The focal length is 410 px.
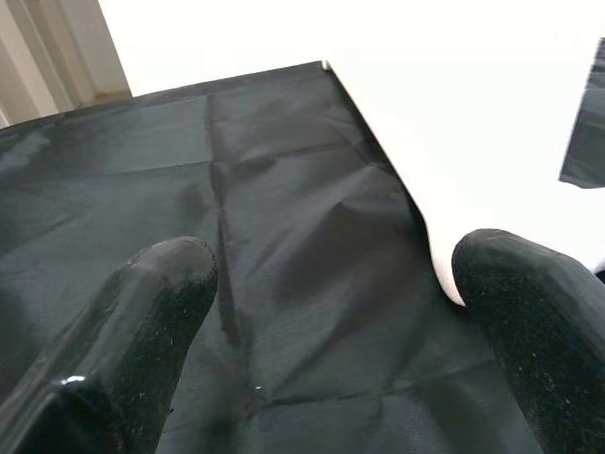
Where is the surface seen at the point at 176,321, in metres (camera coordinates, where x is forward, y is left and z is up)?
(0.077, 0.024, -0.018)

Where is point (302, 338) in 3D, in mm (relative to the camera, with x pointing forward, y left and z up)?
(164, 0, -45)

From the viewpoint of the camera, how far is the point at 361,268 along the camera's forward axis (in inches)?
7.56

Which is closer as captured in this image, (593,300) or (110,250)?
(593,300)

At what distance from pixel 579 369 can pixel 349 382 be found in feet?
0.310

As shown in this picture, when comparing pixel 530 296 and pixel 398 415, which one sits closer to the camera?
pixel 530 296

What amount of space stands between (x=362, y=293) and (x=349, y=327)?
0.063ft

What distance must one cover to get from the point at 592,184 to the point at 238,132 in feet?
0.923

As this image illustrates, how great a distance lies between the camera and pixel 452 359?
146mm

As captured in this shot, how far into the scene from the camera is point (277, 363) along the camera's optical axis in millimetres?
156

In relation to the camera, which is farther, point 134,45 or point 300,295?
point 134,45

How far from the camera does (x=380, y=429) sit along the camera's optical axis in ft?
0.425

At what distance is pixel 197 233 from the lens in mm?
241

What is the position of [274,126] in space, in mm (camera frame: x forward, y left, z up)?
(383, 26, 95)

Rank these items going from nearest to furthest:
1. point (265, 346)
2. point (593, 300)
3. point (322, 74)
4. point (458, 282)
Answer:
point (593, 300)
point (458, 282)
point (265, 346)
point (322, 74)

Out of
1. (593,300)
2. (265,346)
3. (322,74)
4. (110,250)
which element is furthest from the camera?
(322,74)

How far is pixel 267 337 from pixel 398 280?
64 mm

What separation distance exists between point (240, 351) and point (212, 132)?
281 mm

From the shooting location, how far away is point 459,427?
0.125 metres

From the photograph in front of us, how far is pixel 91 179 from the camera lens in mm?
330

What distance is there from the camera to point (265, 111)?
427mm

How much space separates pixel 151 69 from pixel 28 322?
19.53 inches

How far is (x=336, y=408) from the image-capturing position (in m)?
0.138
